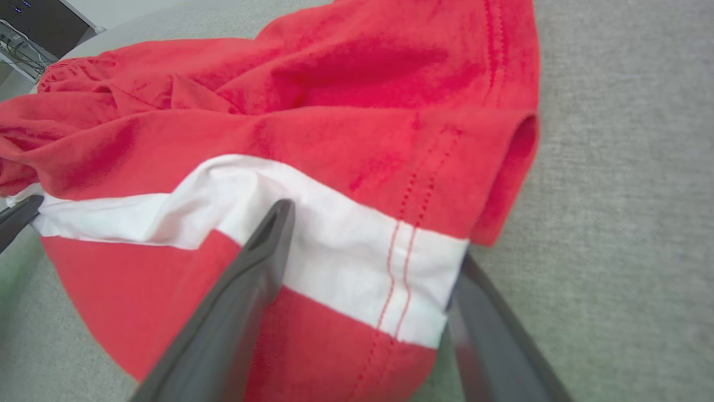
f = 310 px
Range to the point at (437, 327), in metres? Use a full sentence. From where the picture was taken, the point at (437, 327) is about 0.085 m away.
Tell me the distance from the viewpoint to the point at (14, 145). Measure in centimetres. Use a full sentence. The distance from the camera to the point at (14, 145) is 14.9 cm.
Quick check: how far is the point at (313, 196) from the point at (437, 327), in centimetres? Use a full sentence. The segment joining the point at (313, 196) and the point at (437, 327) has a length of 5.4 cm.
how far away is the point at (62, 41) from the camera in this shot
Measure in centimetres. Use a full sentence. Relative to the camera, the point at (62, 41) sits at a depth of 159.8 cm.
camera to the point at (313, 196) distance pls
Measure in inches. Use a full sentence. The point at (313, 196) sits 4.0 in from the camera.
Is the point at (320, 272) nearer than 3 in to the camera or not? No
